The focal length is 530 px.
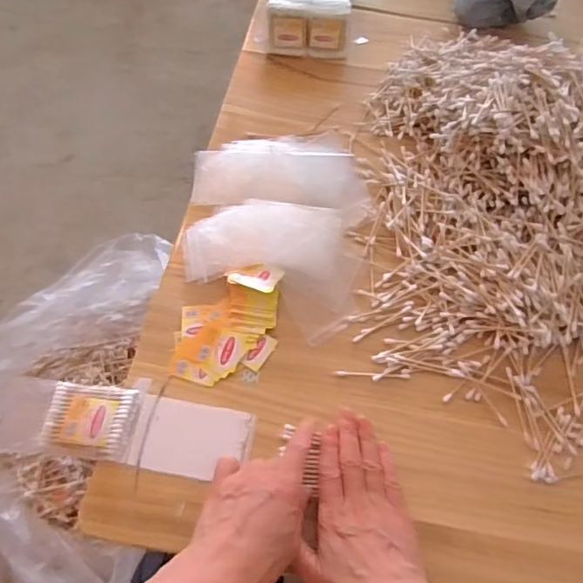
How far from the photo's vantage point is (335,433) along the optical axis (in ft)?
1.56

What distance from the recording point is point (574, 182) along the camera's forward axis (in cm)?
54.6

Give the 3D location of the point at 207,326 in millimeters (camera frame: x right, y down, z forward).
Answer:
(-83, 34, 524)

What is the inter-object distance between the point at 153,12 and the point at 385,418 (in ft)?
5.06

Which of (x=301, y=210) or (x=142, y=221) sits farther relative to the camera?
(x=142, y=221)

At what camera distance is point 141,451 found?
476 millimetres

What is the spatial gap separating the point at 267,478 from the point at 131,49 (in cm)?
147.7

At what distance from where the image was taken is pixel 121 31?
1532 mm

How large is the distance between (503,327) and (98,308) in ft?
2.34

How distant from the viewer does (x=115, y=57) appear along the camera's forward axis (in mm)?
1505

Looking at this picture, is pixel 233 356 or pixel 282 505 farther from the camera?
pixel 233 356

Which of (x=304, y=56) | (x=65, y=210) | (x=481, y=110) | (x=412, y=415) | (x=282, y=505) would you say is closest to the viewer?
(x=282, y=505)

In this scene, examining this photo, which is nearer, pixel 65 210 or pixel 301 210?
pixel 301 210

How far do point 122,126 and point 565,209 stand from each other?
1.22 m

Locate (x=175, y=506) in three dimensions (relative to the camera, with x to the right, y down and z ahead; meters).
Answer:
(-0.099, 0.182, 0.461)

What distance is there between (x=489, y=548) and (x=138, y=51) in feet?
5.08

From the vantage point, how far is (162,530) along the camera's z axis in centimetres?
45.6

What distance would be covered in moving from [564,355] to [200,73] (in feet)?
4.54

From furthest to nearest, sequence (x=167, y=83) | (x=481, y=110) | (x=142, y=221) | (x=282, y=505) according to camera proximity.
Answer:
(x=167, y=83)
(x=142, y=221)
(x=481, y=110)
(x=282, y=505)

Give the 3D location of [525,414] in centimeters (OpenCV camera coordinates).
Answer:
(21.9, 11.4, 49.8)

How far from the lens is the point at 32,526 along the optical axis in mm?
816

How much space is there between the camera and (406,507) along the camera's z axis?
0.46 metres

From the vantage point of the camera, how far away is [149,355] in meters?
0.52
